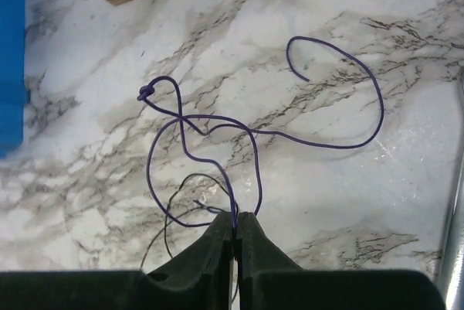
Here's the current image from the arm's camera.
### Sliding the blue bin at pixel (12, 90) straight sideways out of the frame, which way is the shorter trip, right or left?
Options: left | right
left

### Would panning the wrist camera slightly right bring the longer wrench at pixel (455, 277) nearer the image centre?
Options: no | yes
yes

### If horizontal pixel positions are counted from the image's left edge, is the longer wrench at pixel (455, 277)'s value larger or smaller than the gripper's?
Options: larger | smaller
larger

